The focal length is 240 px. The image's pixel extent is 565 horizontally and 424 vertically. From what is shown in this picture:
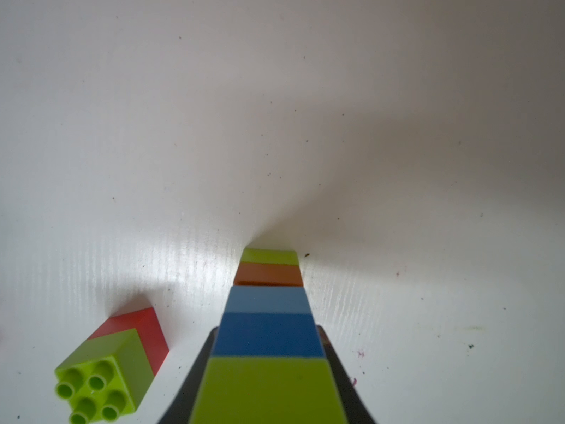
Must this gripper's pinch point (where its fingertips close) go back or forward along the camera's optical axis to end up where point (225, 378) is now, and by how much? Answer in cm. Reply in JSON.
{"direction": "back", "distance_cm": 4.1}

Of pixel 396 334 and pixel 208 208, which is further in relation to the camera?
pixel 396 334

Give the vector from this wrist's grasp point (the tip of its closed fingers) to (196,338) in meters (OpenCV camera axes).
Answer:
(-0.049, 0.026, 0.053)

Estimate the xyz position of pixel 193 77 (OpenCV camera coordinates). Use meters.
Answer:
(-0.048, -0.067, 0.123)

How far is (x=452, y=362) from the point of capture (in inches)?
6.54

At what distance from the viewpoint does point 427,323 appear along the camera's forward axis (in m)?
0.160

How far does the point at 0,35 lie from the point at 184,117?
0.100 meters

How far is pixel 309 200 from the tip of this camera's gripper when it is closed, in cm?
7.5

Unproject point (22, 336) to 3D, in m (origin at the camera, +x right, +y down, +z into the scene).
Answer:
(-0.163, 0.073, 0.138)

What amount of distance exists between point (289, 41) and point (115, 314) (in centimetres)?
18.0

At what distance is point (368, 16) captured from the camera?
0.127 meters

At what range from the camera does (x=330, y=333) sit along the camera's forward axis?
0.156 metres

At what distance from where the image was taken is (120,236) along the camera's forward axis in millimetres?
133

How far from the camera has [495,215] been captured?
5.98 inches

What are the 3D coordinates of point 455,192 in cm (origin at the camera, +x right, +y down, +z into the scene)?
(10.1, -1.1, 14.7)

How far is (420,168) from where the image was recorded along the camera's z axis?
143 mm

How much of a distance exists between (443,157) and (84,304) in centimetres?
22.9

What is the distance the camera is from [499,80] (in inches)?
5.48

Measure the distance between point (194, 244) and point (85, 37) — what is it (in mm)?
116

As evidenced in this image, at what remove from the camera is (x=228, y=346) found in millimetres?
64

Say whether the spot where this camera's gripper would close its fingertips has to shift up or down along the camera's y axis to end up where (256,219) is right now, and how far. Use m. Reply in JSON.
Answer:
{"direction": "up", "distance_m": 0.045}

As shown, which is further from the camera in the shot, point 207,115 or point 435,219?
point 435,219

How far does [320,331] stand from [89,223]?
13.7cm

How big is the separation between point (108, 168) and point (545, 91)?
247mm
